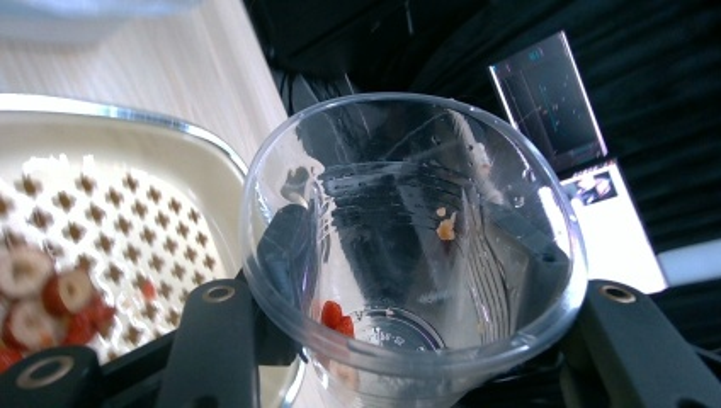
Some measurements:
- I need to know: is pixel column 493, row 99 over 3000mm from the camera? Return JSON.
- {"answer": false}
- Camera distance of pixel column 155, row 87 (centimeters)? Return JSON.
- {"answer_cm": 32.7}
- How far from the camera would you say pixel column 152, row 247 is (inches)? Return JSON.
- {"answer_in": 6.4}
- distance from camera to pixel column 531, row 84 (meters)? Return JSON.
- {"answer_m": 1.756}
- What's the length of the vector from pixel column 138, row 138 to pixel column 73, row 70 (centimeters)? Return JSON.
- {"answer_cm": 17.2}
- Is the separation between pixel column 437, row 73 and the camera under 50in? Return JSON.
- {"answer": false}
